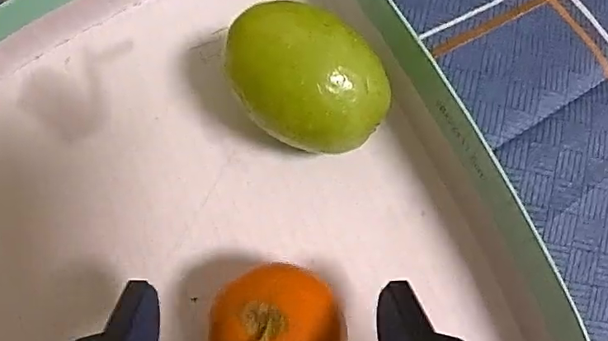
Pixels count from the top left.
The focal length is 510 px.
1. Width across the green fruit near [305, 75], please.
5cm
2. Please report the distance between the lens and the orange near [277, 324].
11cm
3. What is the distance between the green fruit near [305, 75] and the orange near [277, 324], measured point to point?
6cm
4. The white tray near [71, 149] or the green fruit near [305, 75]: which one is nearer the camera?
the green fruit
